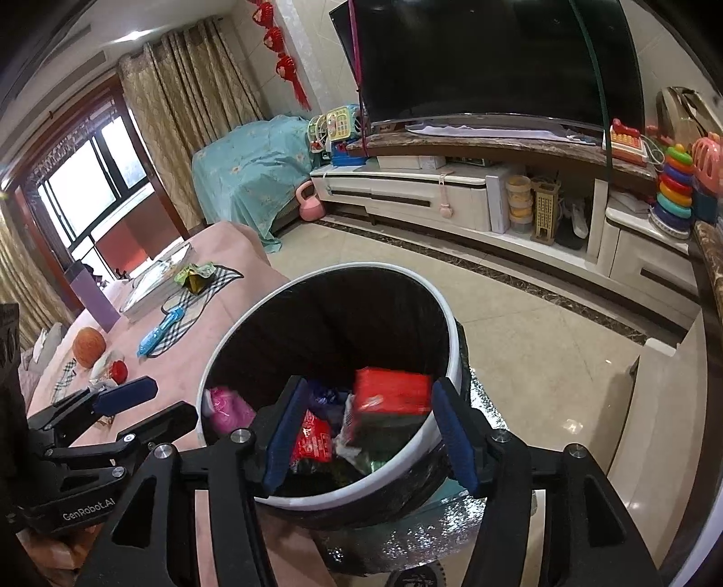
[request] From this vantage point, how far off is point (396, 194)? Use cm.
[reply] 111.9
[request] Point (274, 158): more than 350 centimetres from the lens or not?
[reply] Nope.
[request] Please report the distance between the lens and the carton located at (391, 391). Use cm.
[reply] 16.8
